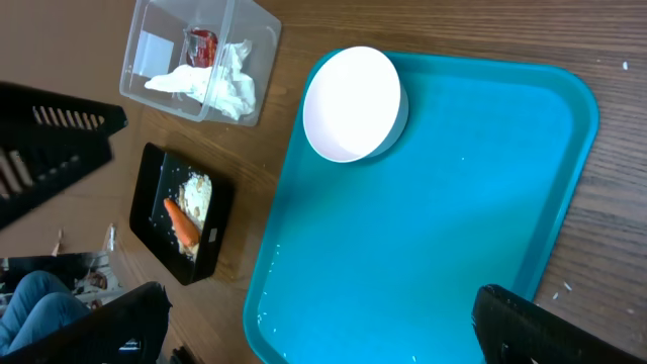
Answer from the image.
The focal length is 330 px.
If a hand at the photo's centre reaches for the teal tray at (421, 222), does it go right or left? Answer in JSON.
=> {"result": "right"}
For a grab at the centre of this view, which way should the robot correct to get the teal tray at (421, 222), left or right? Answer in JSON.
=> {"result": "right"}
